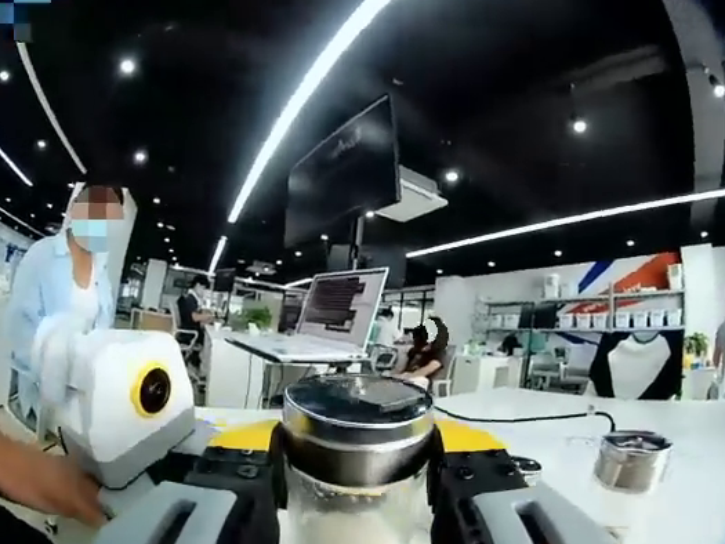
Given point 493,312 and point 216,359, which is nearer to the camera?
point 216,359

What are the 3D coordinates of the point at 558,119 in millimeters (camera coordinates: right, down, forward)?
(1869, -1501, 2038)

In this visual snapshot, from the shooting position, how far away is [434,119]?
8.348 ft

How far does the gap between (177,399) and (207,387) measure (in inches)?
80.50

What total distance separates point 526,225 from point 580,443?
3.862 meters

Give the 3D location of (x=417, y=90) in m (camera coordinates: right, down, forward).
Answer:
(0.498, -1.641, 2.223)

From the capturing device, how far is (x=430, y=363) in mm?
2349

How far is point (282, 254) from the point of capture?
19.562 feet

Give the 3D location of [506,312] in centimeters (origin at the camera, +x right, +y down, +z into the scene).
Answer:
(272.0, 73.2, 500.7)

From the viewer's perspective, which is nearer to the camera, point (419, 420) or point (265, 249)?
point (419, 420)

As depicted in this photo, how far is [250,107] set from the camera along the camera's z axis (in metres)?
2.502

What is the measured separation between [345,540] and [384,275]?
72.1 cm

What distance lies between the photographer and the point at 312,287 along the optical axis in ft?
3.310

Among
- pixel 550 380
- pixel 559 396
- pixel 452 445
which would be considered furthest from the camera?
pixel 550 380

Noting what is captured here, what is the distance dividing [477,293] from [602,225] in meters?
2.802

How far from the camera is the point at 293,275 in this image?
20.333 ft

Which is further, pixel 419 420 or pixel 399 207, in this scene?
pixel 399 207

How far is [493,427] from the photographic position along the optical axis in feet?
1.632

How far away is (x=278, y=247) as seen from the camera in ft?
19.183

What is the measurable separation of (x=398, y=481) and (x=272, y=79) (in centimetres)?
290.1

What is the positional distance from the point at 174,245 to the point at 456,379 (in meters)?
6.533

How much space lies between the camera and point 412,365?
2434mm

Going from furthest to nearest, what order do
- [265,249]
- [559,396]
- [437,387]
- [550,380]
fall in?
[265,249], [550,380], [437,387], [559,396]
